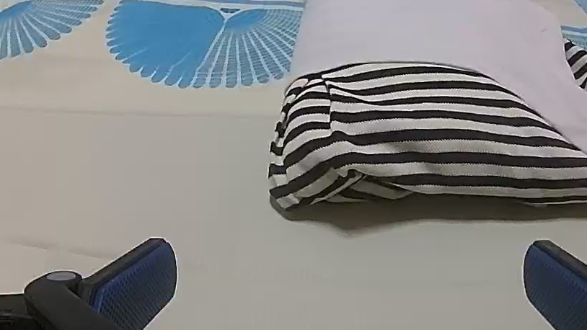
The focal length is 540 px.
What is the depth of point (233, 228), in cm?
35.4
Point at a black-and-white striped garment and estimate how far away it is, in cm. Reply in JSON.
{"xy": [369, 129], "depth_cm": 35.5}
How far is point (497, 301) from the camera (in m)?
0.33
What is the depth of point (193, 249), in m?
0.34
